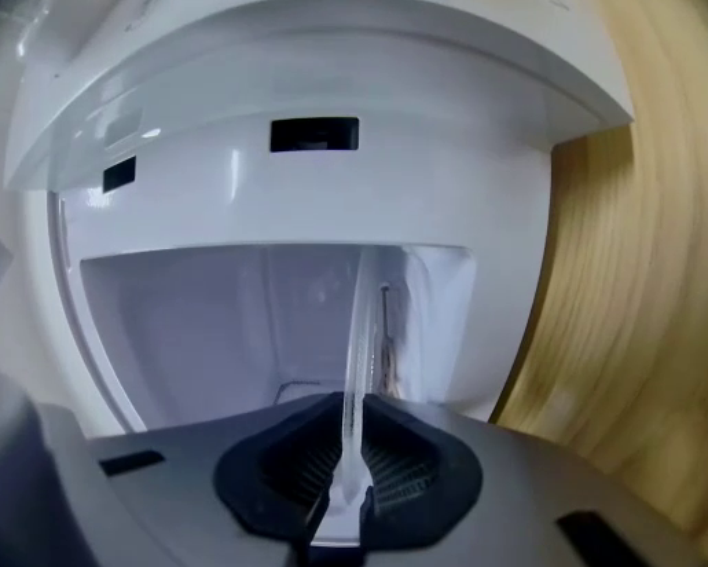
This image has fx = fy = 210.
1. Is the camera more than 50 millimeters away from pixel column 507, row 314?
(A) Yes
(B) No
A
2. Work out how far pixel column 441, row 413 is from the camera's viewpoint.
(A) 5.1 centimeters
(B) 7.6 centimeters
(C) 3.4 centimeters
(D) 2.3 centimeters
B
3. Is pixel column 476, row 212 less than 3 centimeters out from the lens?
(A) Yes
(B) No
B
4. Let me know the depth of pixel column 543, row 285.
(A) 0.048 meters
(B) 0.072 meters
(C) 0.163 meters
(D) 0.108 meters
B
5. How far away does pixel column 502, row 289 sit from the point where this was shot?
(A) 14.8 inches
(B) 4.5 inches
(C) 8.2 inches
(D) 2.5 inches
D
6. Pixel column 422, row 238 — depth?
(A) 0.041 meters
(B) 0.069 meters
B
